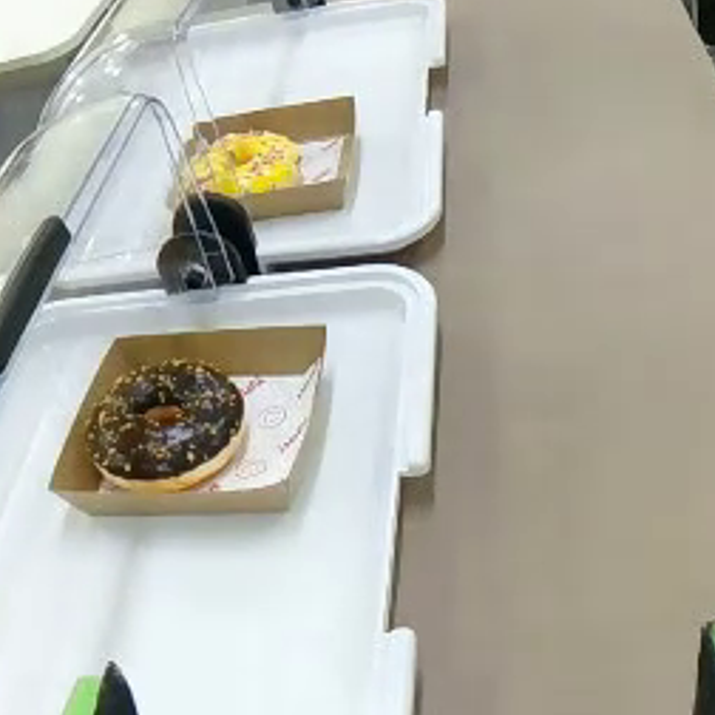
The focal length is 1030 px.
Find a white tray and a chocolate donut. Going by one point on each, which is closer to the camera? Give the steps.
White tray: pixel (253, 642), depth ~ 48.7 cm
Chocolate donut: pixel (165, 429), depth ~ 57.2 cm
Comparison: 48.7 < 57.2
Answer: white tray
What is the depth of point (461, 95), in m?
0.873
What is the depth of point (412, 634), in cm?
44.7
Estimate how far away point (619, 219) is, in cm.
69.4
